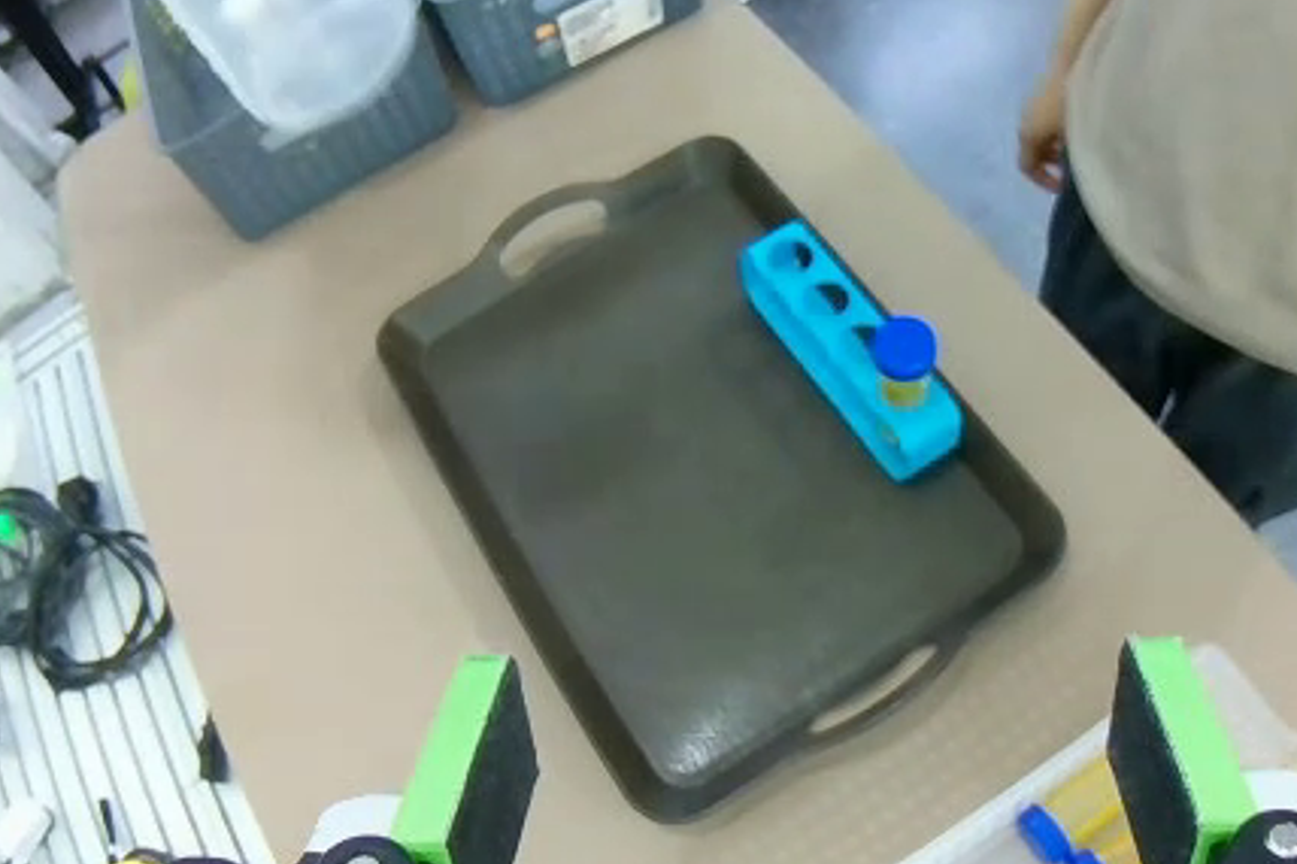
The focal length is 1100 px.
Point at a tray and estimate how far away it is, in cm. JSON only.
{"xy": [731, 595], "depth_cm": 62.5}
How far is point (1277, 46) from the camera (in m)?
0.533
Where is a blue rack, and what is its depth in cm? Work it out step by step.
Pixel: (819, 310)
Edge pixels: (763, 241), (941, 459)
Apparent size = sqrt((941 - 763)**2 + (459 - 241)**2) = 281 px
True size ~ 17.5 cm
Depth = focal length * true size / apparent size = 1100 * 17.5 / 281 = 68.5 cm
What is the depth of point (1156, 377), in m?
0.847
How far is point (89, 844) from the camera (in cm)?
68.7
